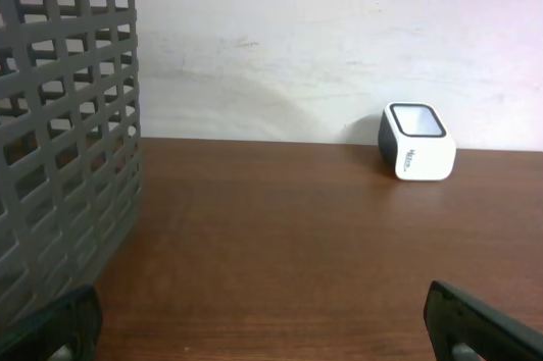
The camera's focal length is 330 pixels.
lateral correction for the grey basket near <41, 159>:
left
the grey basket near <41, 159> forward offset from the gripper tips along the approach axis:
11.7 cm
